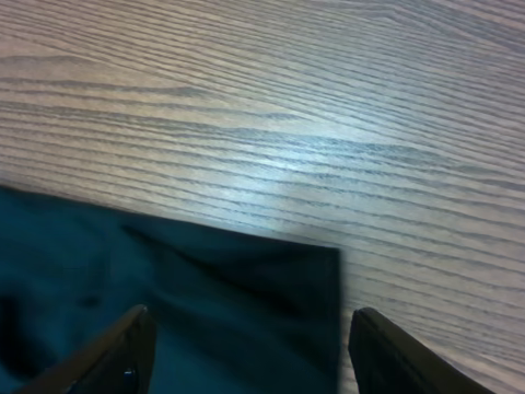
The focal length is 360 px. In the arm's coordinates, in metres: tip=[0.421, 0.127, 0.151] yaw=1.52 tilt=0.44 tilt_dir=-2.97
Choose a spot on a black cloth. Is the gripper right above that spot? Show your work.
Black cloth: pixel (32, 266)
Spot straight below the gripper: (276, 245)
Offset right in the picture ≈ -0.192 m
Offset up in the picture ≈ -0.021 m
Picture right, in the arm's axes = (cos(yaw), sin(yaw)) = (cos(1.52), sin(1.52)) = (0.051, 0.999)
Picture up, in the arm's axes = (-sin(yaw), cos(yaw)) = (-0.999, 0.051)
Move = offset right · picture right + offset up · picture up = -0.192 · (0.051, 0.999) + (-0.021) · (-0.999, 0.051) = (0.011, -0.193) m
New position = tip + move = (0.421, 0.127) + (0.011, -0.193) = (0.432, -0.066) m
Distance to move = √(0.011² + (-0.193)²) = 0.193 m
Lined up (within 0.02 m)? 0.193 ≥ 0.02, so no
